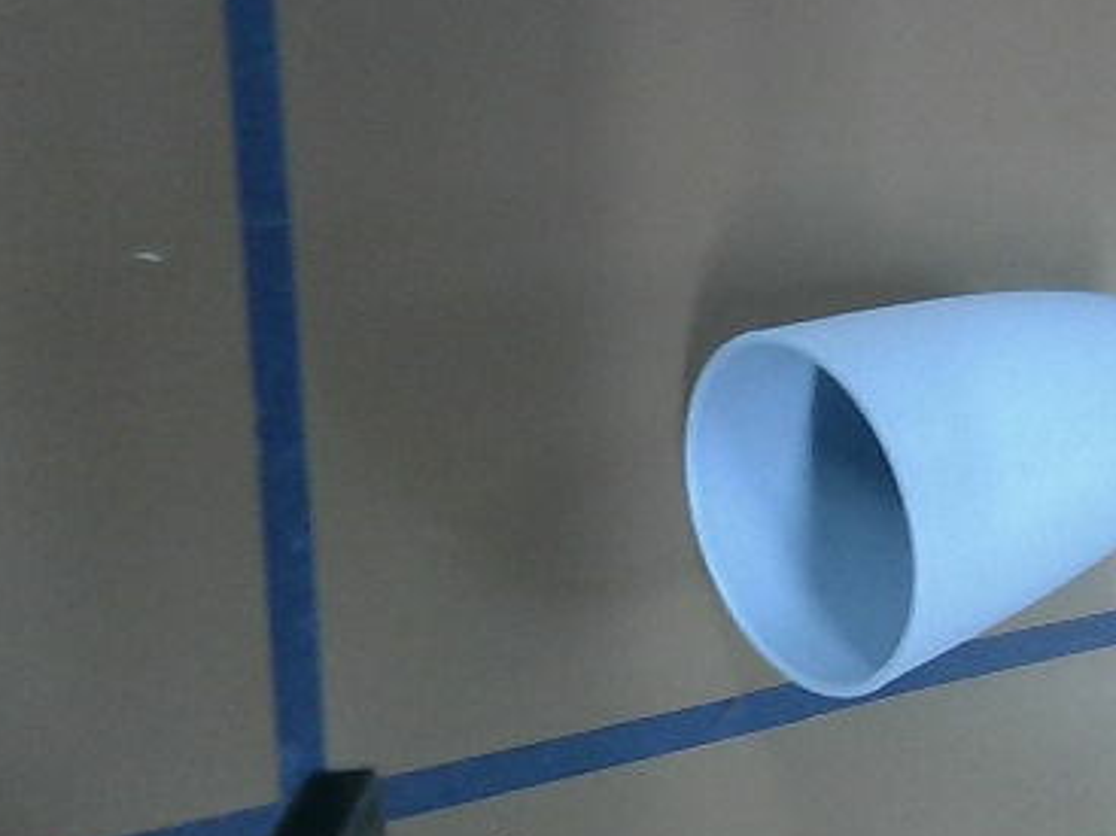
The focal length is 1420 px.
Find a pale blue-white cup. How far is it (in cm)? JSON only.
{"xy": [907, 469], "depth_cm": 27.0}
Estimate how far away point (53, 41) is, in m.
0.258
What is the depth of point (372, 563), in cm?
29.6
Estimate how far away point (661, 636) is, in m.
0.331
